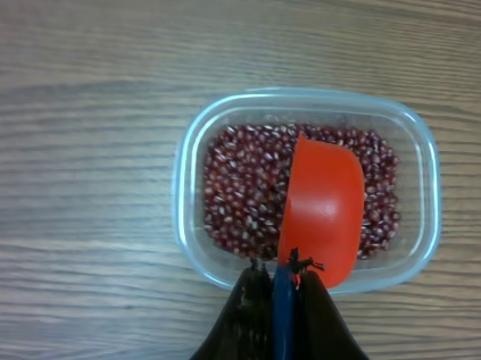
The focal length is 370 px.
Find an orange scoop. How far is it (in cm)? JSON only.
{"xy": [323, 210], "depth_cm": 13.2}
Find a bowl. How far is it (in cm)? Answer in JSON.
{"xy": [270, 105], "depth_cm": 22.4}
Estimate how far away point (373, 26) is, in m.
0.316
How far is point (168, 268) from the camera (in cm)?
26.4
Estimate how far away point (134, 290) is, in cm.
25.9
